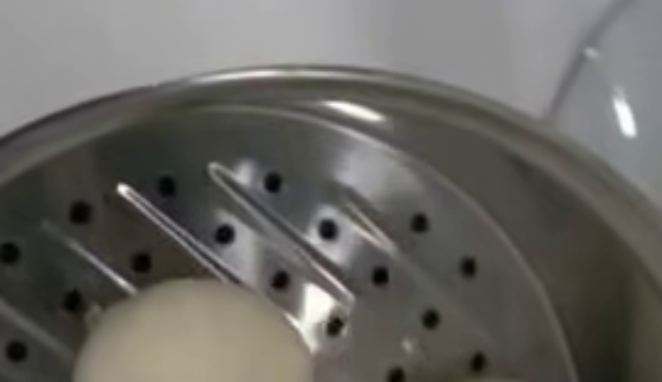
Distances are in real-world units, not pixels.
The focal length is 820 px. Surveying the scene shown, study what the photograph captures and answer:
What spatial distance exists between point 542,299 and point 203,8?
215mm

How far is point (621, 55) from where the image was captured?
504 mm

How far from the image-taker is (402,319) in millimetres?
289

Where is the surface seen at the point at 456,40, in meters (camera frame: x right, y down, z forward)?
(0.064, -0.080, 0.465)

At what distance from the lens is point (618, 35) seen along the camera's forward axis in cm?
50.4

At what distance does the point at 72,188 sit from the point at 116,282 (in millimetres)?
33

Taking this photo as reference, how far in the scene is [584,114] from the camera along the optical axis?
1.624 ft

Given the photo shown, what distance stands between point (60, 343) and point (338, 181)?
10.4cm

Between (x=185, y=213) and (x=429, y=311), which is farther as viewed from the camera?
(x=429, y=311)

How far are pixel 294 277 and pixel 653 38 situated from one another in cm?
32.7

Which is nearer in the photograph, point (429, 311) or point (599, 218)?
point (599, 218)

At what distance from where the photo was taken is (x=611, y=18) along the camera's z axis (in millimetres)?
503

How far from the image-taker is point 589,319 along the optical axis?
0.979 feet

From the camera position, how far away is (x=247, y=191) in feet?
0.868

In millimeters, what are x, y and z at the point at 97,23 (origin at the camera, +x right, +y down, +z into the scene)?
(-113, -81, 386)

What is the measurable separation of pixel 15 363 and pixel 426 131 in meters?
0.150

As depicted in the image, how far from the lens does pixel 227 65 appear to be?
41.5 centimetres

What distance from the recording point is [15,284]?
238 millimetres

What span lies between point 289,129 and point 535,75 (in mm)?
252

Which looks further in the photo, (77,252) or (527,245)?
(527,245)

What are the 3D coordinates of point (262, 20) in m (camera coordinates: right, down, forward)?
(-0.036, -0.086, 0.422)
